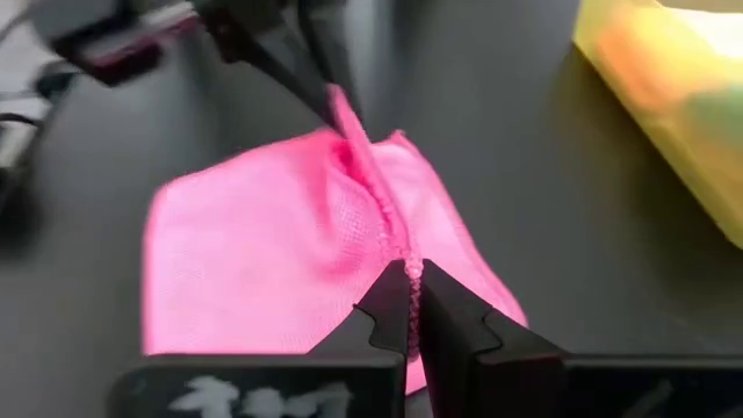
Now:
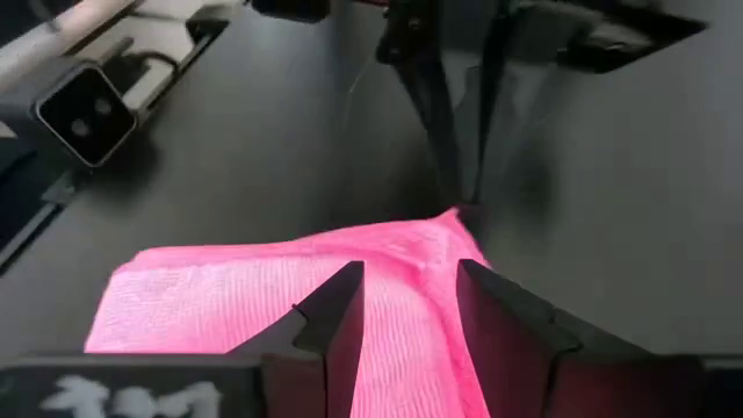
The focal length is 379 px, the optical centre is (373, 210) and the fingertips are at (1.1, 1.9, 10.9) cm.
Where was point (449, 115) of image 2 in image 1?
[293, 78]
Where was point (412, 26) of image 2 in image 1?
[223, 32]
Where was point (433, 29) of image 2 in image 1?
[239, 26]
